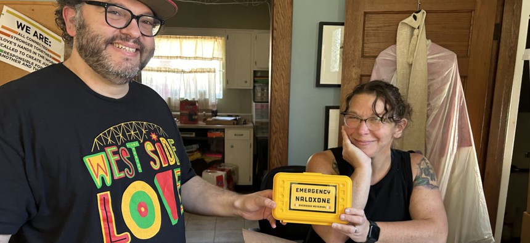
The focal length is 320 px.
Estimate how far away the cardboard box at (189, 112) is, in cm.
432.0
